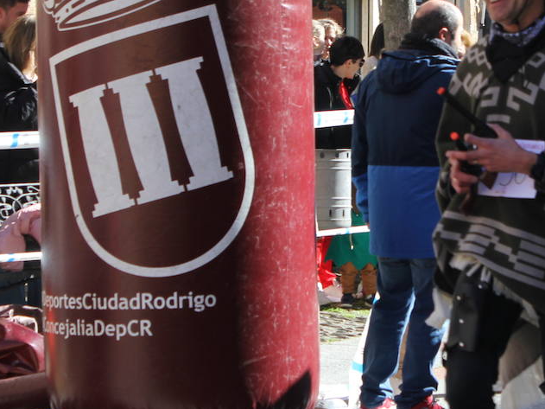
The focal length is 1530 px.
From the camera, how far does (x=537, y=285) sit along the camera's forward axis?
4.34 meters

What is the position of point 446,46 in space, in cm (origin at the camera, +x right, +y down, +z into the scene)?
(76, -69, 669)

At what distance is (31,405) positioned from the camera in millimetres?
6666

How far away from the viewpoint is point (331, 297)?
34.2 feet

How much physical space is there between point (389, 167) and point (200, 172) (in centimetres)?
126

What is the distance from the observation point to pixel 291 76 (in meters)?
5.97

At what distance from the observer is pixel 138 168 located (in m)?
5.71

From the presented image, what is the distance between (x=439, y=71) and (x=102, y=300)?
1840mm

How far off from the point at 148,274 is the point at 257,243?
17.2 inches

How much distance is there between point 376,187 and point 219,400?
1412 mm

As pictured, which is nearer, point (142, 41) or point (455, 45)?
point (142, 41)

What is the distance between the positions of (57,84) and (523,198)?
220cm

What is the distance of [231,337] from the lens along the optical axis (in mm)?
5799

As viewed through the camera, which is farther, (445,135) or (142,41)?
(142,41)

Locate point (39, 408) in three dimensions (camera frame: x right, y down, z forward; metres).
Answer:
(-0.99, 0.87, 6.66)

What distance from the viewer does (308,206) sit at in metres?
6.12

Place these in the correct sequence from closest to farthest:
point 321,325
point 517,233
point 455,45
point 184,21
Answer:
point 517,233 → point 184,21 → point 455,45 → point 321,325

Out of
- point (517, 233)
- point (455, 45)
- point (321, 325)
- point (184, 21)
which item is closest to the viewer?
point (517, 233)

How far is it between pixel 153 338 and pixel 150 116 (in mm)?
818

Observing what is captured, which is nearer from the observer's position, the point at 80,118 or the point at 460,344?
the point at 460,344

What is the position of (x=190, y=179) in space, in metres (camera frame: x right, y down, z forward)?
(-0.30, -0.09, 5.70)

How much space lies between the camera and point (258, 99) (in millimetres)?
5832

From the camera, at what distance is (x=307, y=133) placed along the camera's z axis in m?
6.12
